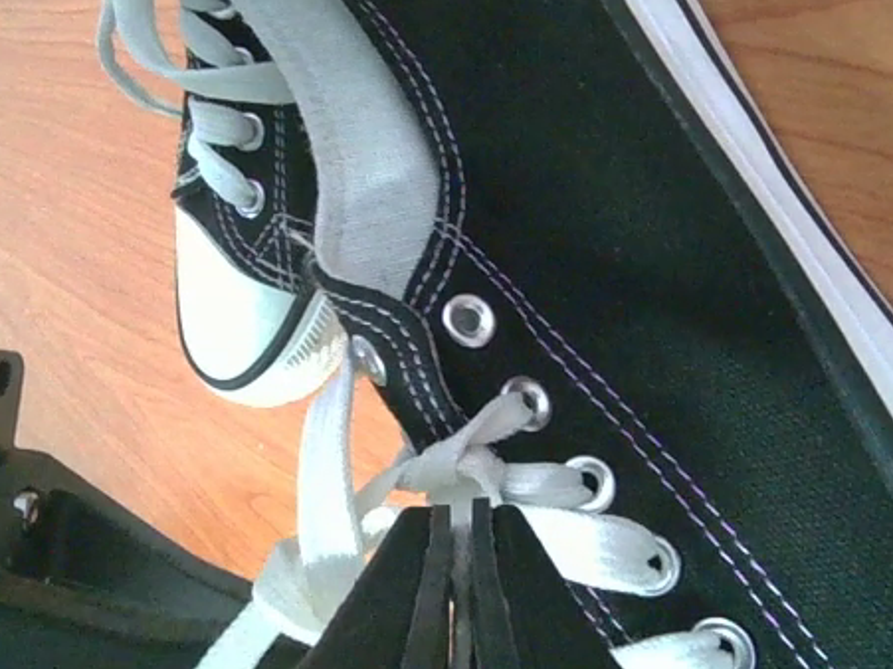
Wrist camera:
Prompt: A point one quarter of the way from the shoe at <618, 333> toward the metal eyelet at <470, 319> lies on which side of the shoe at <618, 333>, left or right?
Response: left

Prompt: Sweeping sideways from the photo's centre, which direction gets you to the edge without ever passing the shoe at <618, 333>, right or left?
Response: left

